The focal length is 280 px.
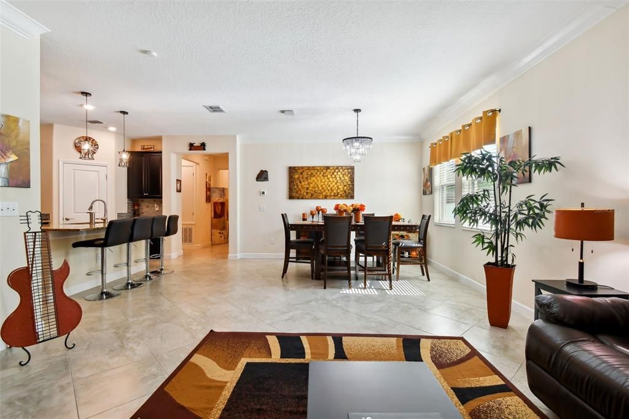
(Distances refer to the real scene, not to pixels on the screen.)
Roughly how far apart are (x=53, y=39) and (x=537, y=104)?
15.0 ft

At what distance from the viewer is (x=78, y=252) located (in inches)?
144

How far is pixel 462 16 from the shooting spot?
223 cm

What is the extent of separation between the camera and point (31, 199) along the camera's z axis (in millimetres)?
2387

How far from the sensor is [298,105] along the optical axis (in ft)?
14.1

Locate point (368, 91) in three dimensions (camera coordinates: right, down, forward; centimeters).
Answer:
(72, -156, 372)

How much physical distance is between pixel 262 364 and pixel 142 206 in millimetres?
6035

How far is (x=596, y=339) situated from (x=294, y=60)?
10.3ft

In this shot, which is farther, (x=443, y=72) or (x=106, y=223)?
(x=106, y=223)

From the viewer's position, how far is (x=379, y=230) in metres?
3.93

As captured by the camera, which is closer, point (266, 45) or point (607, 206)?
point (607, 206)

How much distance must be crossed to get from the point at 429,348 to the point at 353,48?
2748 mm

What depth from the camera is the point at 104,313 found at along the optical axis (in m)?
3.02

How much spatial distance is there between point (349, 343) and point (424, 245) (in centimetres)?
260

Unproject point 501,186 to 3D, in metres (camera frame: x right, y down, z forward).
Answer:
(1.96, -0.24, 2.95)

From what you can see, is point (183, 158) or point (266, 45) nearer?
point (266, 45)

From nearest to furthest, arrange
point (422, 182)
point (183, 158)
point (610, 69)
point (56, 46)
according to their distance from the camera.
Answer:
point (610, 69) < point (56, 46) < point (422, 182) < point (183, 158)

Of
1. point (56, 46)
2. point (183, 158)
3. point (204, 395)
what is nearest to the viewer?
point (204, 395)

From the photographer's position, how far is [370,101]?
4070mm

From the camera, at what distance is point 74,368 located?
1.99 m

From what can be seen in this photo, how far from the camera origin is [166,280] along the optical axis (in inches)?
171

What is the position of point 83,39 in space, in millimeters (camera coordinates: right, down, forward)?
(-2116, -1564, 2580)

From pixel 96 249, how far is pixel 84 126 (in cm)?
311
